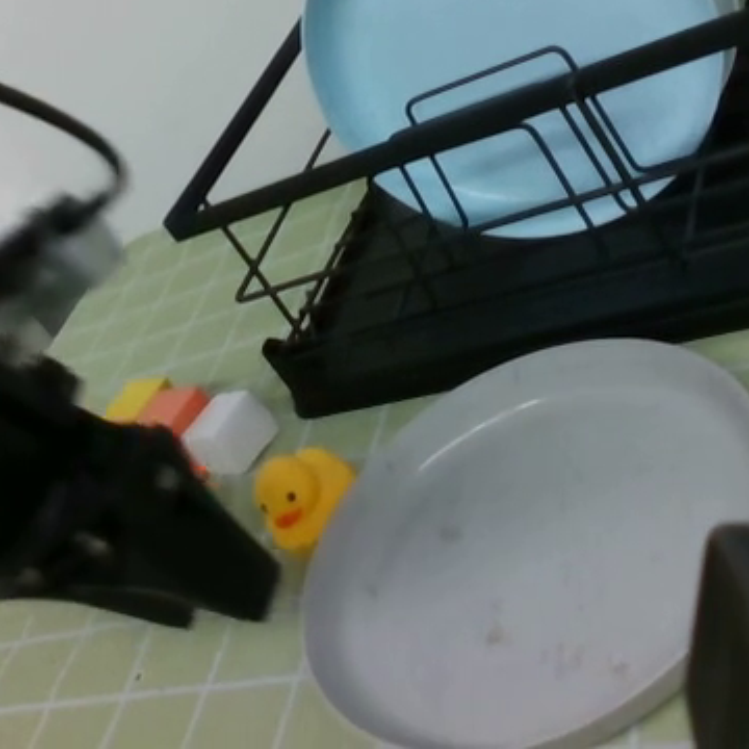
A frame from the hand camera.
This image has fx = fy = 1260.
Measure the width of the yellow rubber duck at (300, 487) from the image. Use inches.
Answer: 1.4 in
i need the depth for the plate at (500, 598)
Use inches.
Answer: 18.4 in
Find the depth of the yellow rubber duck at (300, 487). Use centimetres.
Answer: 54.1 cm
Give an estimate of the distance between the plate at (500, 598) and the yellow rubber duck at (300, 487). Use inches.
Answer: 4.2 in
